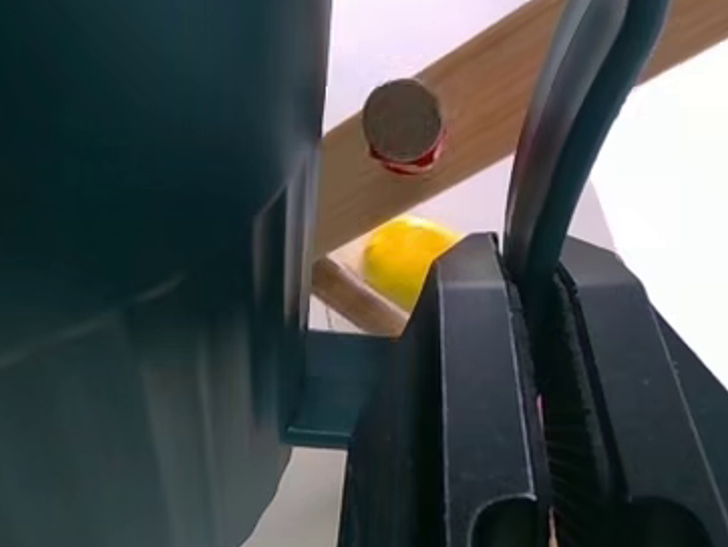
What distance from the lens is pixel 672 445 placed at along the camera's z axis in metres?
0.06

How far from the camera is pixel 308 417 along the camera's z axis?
0.364ft

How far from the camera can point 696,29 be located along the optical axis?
0.413 ft

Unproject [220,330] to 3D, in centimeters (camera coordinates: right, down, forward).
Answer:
(-1.4, 0.6, 8.0)

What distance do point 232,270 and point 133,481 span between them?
27 millimetres

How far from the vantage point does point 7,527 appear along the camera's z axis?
0.08 m

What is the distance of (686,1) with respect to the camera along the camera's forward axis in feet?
0.41

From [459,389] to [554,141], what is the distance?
2.8 centimetres

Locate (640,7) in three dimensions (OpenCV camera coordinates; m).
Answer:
(0.023, -0.022, 0.064)

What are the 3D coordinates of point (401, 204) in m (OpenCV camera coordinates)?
(0.007, -0.014, 0.155)

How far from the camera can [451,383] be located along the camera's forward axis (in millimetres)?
67

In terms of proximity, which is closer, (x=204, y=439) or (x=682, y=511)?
(x=682, y=511)

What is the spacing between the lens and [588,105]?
0.07 m

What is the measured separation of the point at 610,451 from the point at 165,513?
55 mm

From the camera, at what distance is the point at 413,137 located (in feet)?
0.48

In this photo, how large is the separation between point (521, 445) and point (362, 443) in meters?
0.01

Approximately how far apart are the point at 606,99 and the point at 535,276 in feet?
0.07

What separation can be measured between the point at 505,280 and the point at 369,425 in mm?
21

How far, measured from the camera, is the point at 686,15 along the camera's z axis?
0.13 m
